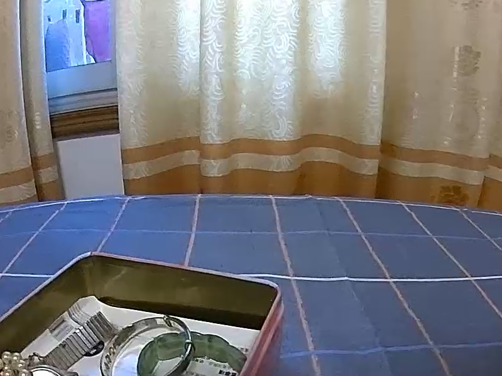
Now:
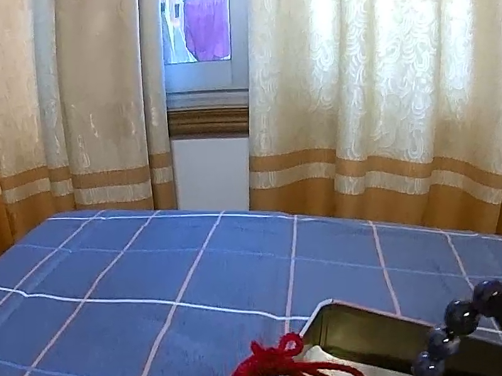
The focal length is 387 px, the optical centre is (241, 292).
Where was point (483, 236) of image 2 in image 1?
[318, 198]
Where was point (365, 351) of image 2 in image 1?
[130, 297]
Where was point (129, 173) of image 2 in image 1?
[14, 175]
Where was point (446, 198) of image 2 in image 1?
[323, 173]
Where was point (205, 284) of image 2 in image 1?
[30, 257]
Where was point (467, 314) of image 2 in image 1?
moved
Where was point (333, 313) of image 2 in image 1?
[98, 265]
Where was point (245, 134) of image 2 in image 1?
[118, 129]
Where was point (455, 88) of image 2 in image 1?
[326, 66]
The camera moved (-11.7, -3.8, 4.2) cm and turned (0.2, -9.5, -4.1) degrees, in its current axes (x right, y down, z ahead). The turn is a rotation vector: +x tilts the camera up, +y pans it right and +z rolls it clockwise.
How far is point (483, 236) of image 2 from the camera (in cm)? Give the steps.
Same point in image 1: (318, 198)
Lens distortion: too large to triangulate
Depth ≈ 40.8 cm
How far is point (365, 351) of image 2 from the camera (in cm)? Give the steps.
Same point in image 1: (130, 297)
Lens distortion: too large to triangulate
Depth ≈ 24.4 cm
